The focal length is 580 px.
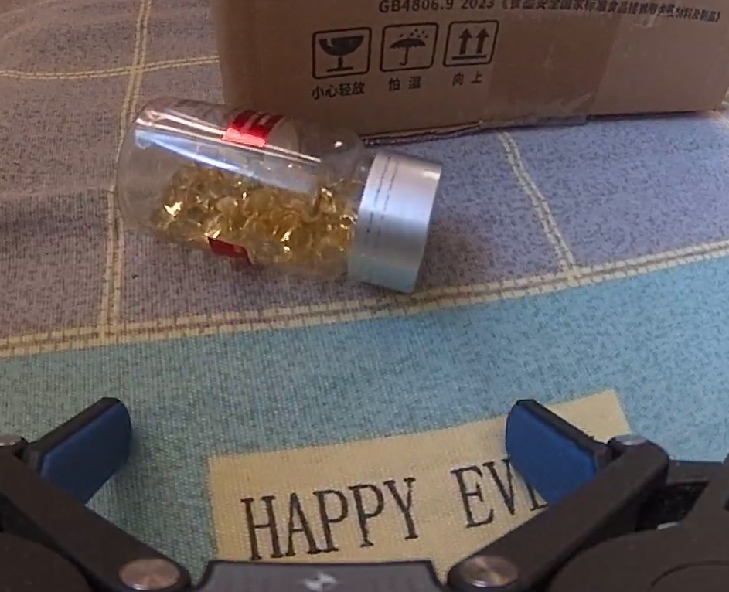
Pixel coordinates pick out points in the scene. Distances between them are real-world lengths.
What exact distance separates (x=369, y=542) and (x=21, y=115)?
0.719 ft

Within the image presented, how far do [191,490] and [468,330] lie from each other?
9.3 cm

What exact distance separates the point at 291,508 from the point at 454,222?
111 millimetres

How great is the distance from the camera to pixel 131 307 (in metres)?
0.17

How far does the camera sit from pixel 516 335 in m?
0.17

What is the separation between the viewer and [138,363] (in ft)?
0.52

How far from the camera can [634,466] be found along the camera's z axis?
89 mm

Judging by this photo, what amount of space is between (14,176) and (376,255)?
5.84 inches

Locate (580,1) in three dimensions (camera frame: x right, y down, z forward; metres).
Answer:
(0.083, -0.108, 0.184)

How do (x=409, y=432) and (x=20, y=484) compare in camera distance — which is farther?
(x=409, y=432)

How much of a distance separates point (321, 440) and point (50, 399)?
0.08 meters

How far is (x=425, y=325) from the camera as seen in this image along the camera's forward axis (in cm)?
17.3

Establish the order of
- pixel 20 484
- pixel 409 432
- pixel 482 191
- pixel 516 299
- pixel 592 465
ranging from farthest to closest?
1. pixel 482 191
2. pixel 516 299
3. pixel 409 432
4. pixel 592 465
5. pixel 20 484

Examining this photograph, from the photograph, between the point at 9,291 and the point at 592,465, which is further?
the point at 9,291

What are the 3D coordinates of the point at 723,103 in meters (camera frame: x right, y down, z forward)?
(0.210, -0.107, 0.273)

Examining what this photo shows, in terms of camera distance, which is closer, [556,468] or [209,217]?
[556,468]

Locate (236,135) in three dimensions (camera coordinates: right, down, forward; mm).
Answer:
(-35, -44, 152)

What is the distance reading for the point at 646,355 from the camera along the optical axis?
173 millimetres

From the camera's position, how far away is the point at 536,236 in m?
0.20

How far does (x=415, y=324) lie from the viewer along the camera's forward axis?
174mm

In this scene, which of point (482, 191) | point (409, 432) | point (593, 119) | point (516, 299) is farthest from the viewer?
point (593, 119)

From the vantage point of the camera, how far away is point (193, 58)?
25.2 centimetres

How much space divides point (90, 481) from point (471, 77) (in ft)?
0.60
